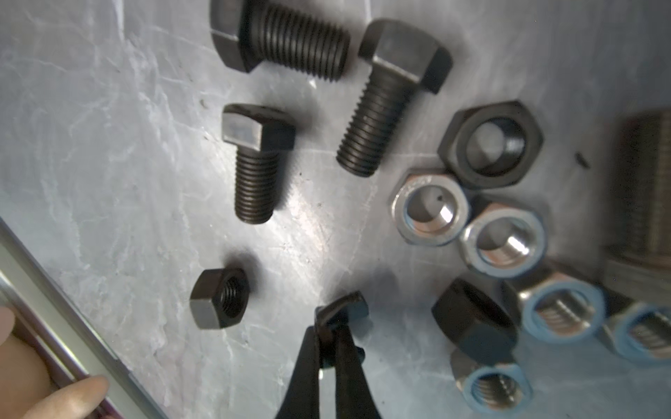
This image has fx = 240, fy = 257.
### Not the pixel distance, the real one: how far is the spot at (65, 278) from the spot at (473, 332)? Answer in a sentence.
From the spot at (65, 278) to the spot at (473, 332) it is 8.8 inches.

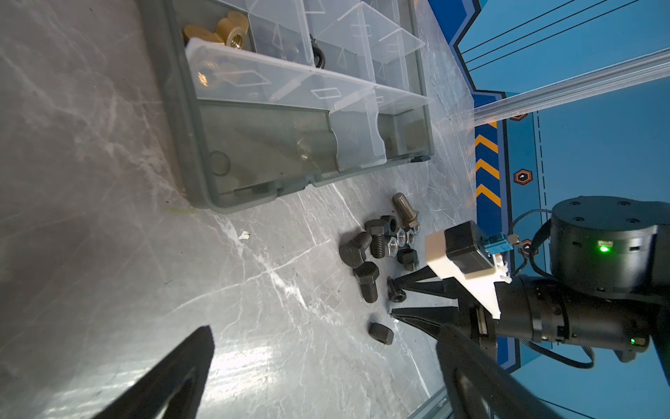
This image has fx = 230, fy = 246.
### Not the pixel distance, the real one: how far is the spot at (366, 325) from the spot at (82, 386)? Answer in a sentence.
From the spot at (366, 325) to the spot at (82, 386) it is 9.1 inches.

